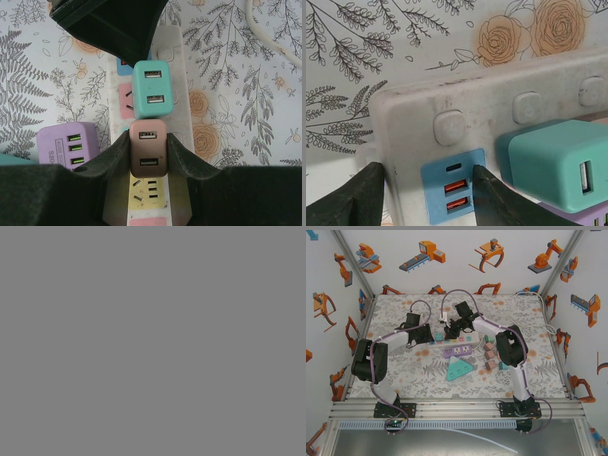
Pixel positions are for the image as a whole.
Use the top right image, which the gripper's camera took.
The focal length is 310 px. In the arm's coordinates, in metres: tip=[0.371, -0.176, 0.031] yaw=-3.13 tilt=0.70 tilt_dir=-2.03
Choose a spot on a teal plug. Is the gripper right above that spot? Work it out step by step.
Teal plug: at (568, 162)
Going straight down, the gripper lands at: (426, 169)
Gap right in the image ≈ 0.035 m
Gap up in the image ≈ 0.017 m
Image right, in the arm's axes = (cos(yaw), sin(yaw)) = (cos(-3.13), sin(-3.13)) = (-1.000, -0.012)
Image up, in the arm's axes = (-sin(yaw), cos(yaw)) = (0.012, -1.000)
Move = gap right * image right + gap up * image up = 0.035 * (-1.000, -0.012) + 0.017 * (0.012, -1.000) = (-0.035, -0.017) m
New position = tip + move = (0.371, -0.176) + (-0.035, -0.017) = (0.336, -0.193) m
Distance to move = sqrt((-0.035)^2 + (-0.017)^2) = 0.039 m
Lined up (within 0.02 m)? 0.039 >= 0.02, so no
